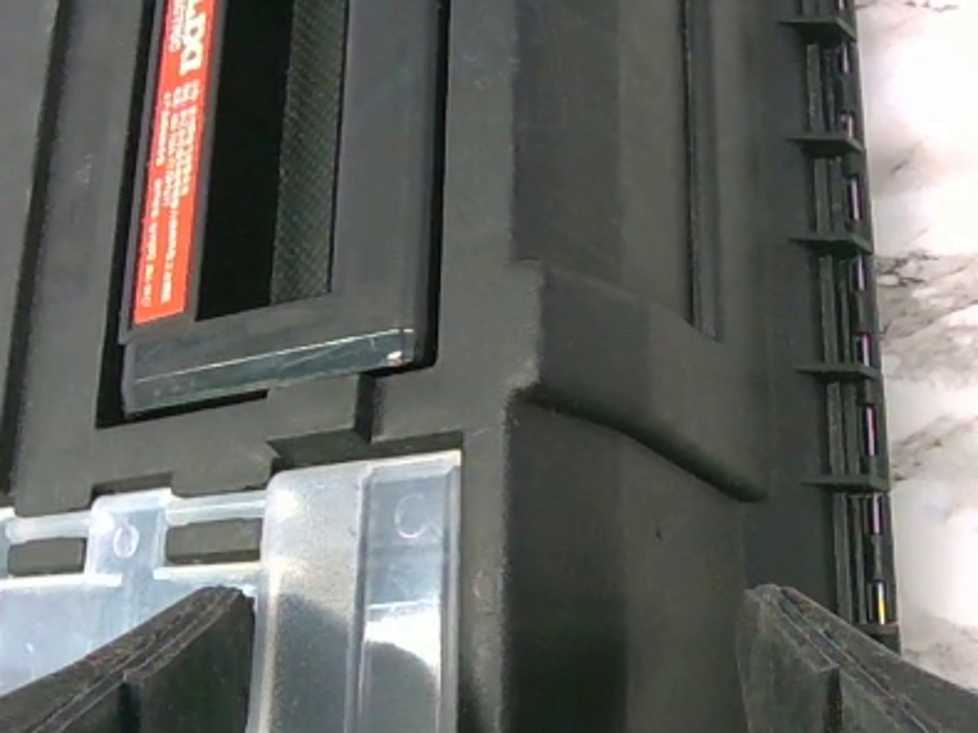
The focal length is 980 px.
> The red label located at x=177, y=130 left of the gripper? Reply YES or NO.
YES.
> How much more forward travel do the fingers need to be level with the red label located at x=177, y=130? Report lengths in m. Round it.
0.10
